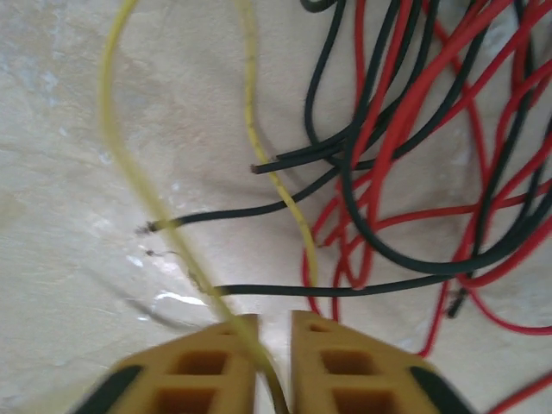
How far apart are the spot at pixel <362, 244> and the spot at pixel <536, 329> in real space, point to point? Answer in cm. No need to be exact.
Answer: 9 cm
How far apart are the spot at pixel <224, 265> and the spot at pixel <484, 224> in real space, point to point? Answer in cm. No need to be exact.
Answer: 10 cm
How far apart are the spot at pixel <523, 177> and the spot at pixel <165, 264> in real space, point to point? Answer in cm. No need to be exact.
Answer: 14 cm
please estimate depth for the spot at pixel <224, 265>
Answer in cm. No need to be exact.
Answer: 15 cm
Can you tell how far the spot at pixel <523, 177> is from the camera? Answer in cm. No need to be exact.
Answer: 12 cm
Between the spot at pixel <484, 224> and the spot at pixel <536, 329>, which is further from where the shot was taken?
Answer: the spot at pixel <536, 329>
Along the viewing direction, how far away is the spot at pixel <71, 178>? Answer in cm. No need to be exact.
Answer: 14 cm
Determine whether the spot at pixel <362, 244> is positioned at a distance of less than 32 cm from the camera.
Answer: yes
